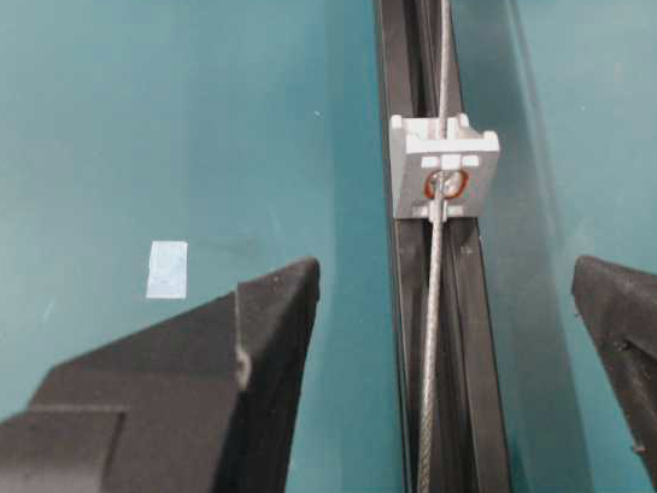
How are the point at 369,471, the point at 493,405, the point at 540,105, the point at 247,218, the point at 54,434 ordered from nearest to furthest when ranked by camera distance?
the point at 54,434 → the point at 493,405 → the point at 369,471 → the point at 247,218 → the point at 540,105

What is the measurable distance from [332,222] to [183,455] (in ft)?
0.509

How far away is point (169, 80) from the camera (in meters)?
0.250

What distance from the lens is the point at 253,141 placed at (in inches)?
9.38

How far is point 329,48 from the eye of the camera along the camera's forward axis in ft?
0.841

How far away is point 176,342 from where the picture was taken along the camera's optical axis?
0.094 m

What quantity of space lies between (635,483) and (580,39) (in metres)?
0.145

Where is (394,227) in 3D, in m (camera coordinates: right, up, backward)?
(0.015, 0.004, -0.181)

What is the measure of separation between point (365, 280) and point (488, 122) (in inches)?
2.65

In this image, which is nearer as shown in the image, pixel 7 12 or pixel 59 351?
pixel 59 351

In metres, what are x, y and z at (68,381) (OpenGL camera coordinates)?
(-0.027, -0.014, -0.082)

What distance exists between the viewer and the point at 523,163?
0.234 meters

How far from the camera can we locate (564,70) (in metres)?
0.252

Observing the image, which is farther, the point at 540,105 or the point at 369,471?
the point at 540,105

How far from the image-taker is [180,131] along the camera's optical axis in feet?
0.787

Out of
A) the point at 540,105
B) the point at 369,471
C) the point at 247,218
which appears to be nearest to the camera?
the point at 369,471

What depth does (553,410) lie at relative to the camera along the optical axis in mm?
197

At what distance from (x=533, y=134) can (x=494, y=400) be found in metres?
0.107

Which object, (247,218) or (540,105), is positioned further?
(540,105)

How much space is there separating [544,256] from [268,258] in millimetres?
77

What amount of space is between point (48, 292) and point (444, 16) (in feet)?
0.425

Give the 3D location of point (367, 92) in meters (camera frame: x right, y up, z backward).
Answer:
(0.012, 0.049, -0.248)

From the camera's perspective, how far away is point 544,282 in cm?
21.5
